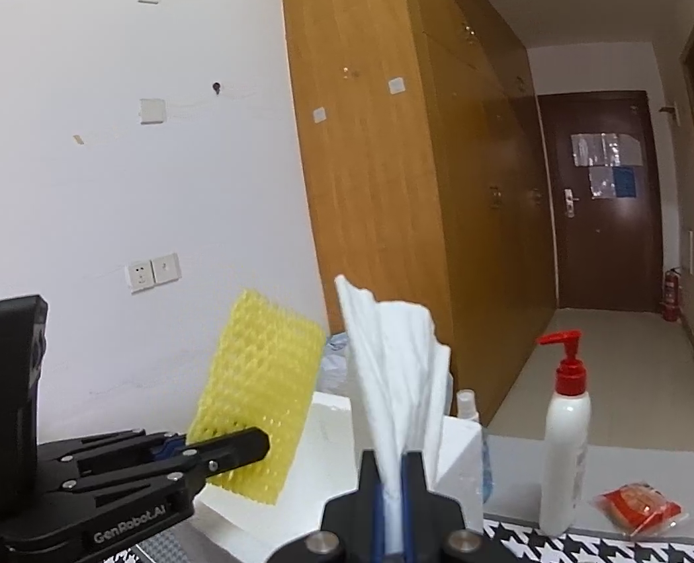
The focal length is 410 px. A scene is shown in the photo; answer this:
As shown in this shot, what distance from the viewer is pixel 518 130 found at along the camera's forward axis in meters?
2.500

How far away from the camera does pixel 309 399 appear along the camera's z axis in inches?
9.25

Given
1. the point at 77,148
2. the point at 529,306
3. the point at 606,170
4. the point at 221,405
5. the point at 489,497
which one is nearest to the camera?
the point at 221,405

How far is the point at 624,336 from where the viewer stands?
2.543 m

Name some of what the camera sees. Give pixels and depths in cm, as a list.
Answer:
- red packet [642, 507]: 26.4 cm
- box [324, 437]: 34.2 cm
- thin white foam sheet [397, 371]: 13.4 cm

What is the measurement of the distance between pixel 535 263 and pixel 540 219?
0.486 meters

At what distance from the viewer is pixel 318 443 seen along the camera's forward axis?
343 mm

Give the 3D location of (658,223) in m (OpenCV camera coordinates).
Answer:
(2.668, -0.660, 2.771)

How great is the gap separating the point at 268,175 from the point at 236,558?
1509 millimetres

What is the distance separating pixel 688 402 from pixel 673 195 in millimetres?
2083

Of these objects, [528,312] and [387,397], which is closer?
[387,397]

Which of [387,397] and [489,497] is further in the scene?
[489,497]

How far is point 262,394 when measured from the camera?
0.215 meters

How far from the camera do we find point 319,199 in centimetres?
168.6

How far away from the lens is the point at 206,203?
1.322 m

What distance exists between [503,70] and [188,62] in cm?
200.1

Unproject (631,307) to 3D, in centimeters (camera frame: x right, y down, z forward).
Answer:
(257.5, 12.9, 304.7)

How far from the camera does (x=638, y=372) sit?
1960 millimetres
